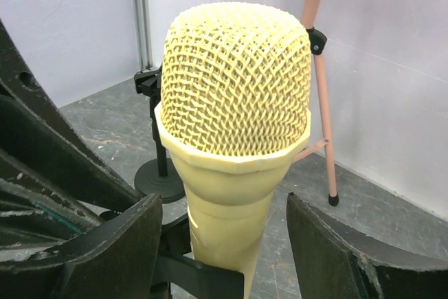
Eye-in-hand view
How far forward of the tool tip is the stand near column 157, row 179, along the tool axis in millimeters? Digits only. 252
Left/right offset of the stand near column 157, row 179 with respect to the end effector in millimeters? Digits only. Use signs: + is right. -131
